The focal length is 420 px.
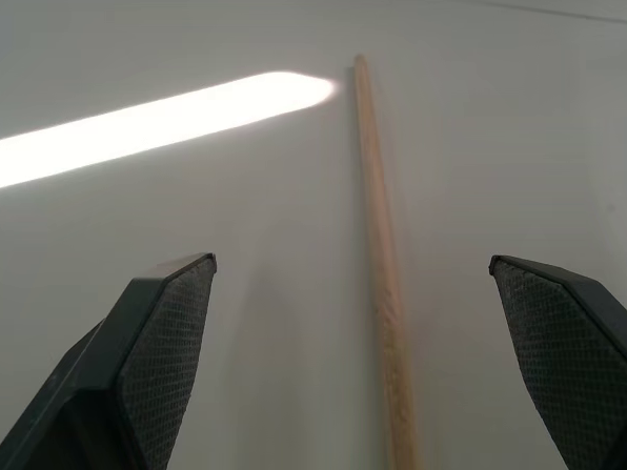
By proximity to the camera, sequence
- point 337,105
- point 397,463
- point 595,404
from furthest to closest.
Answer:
point 337,105 > point 397,463 > point 595,404

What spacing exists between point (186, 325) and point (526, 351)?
0.070 metres

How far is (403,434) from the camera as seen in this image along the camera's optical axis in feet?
0.357

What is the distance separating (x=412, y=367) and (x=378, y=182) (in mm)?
67

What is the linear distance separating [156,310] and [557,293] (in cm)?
7.0

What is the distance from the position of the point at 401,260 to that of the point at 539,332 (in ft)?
0.183

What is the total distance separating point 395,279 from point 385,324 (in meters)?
0.015

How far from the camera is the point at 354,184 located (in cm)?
15.4

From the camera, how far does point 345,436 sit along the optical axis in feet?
0.363

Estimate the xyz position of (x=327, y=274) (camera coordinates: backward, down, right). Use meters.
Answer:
(-0.135, 0.013, 0.005)

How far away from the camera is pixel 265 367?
119 millimetres

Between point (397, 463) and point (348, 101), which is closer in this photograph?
point (397, 463)

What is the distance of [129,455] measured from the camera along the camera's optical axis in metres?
0.061

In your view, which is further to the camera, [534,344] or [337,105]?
[337,105]

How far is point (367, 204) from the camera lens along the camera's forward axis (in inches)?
5.83

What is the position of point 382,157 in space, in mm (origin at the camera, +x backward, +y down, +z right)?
(-159, -30, 26)

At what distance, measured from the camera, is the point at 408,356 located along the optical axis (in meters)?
0.117

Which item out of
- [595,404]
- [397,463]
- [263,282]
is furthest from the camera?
[263,282]

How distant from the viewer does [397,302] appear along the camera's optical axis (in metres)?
0.126

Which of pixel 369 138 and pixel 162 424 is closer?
pixel 162 424

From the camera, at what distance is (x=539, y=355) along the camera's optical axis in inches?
3.22

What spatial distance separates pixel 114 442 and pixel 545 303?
0.078 m

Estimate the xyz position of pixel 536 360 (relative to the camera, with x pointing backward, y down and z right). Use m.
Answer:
(-0.083, 0.025, 0.045)
